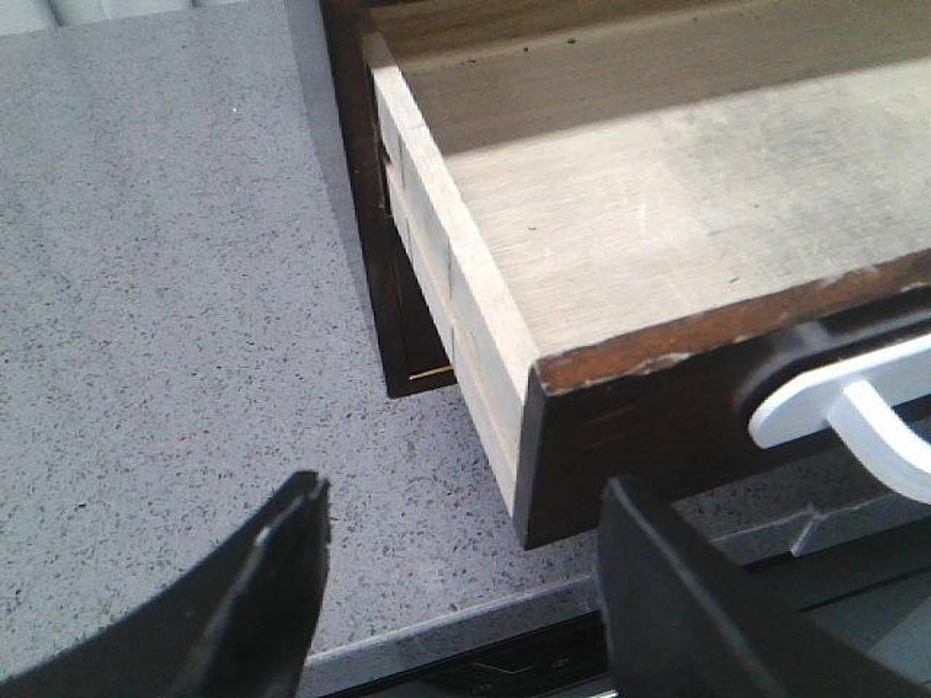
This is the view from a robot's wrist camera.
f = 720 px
- does the gripper need to shift right to line up with the drawer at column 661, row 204
- Yep.
- does the gripper need to shift right to line up with the white handle
- Yep.
- What is the forward (approach-axis) distance from the jaw tips to the drawer, in millimetres?
- That'd be 183 millimetres.
- In gripper-forward terms, how far away is the white handle from the tips, in millimetres?
- 52 millimetres ahead.
